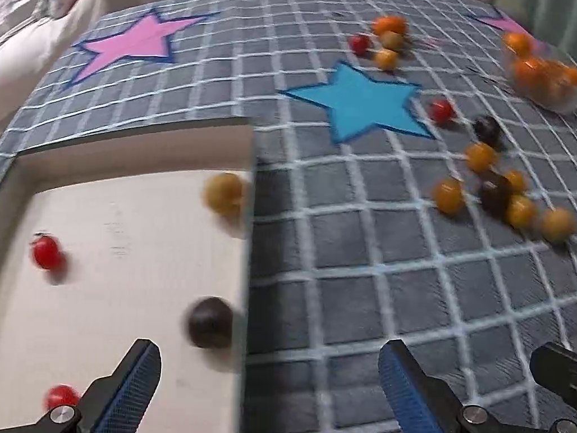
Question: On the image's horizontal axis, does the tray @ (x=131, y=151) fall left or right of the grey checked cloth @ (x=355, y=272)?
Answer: left

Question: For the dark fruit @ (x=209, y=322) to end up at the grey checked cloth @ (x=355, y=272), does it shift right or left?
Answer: right

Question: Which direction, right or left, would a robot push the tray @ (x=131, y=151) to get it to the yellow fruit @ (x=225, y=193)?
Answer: right

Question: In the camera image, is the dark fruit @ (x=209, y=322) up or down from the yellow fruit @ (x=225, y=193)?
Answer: down

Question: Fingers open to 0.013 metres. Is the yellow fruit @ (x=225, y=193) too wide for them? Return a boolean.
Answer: true

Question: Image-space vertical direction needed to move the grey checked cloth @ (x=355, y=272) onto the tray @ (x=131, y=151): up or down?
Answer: up

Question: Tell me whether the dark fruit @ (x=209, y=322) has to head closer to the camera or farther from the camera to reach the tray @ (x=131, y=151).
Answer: farther

